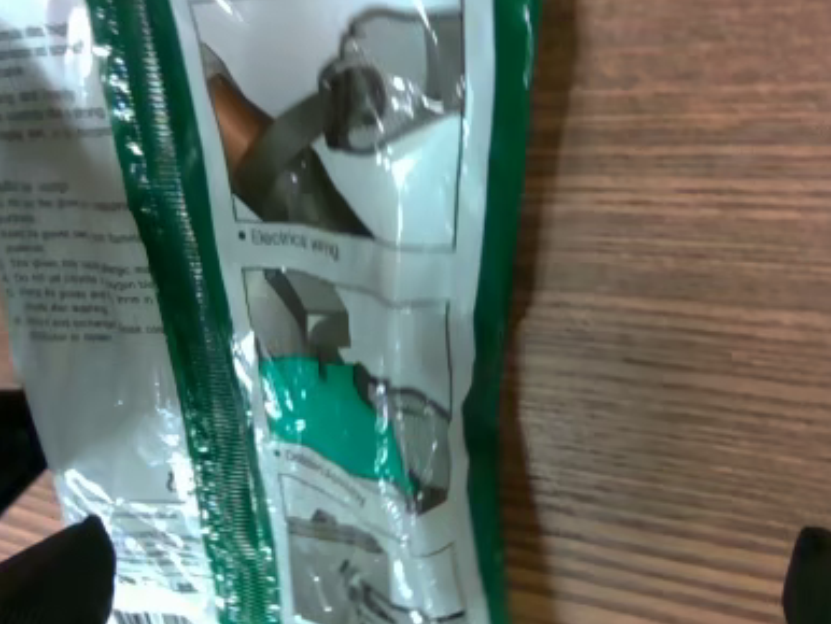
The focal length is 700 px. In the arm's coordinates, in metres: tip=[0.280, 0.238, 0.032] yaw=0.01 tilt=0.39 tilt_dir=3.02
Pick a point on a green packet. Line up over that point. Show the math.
Green packet: at (315, 39)
Where the gripper would land: (536, 411)
Error right in the picture ≈ -0.029 m
Error up in the picture ≈ 0.065 m
Picture right, in the arm's axes = (cos(yaw), sin(yaw)) = (cos(0.01), sin(0.01)) = (1.000, 0.010)
Picture up, in the arm's axes = (-sin(yaw), cos(yaw)) = (-0.010, 1.000)
Move = error right × picture right + error up × picture up = -0.029 × (1.000, 0.010) + 0.065 × (-0.010, 1.000) = (-0.030, 0.065) m
Target = tip + move = (0.280, 0.238) + (-0.030, 0.065) = (0.250, 0.303) m
Distance to move = √((-0.030)² + 0.065²) = 0.072 m
Lined up before the move (within 0.02 m)? 0.072 ≥ 0.02, so no
